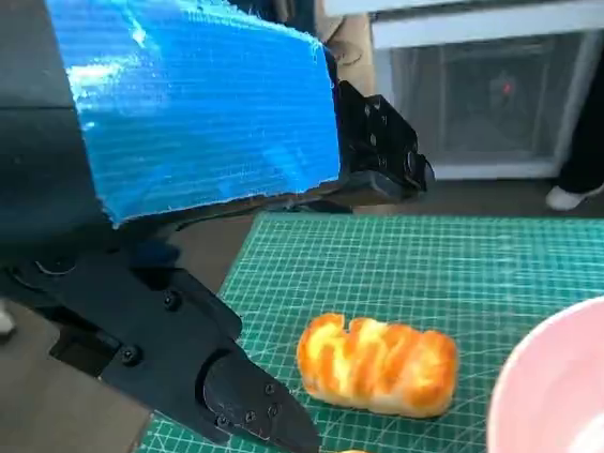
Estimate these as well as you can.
Q1. in the image, relative to the bread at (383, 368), is the pink bowl at (586, 418) left or right?
A1. Right.

Q2. Do you think the bread is narrow enough for the gripper fingers if they open to 100 mm? Write 1 for yes and 0 for no.
A2. 1

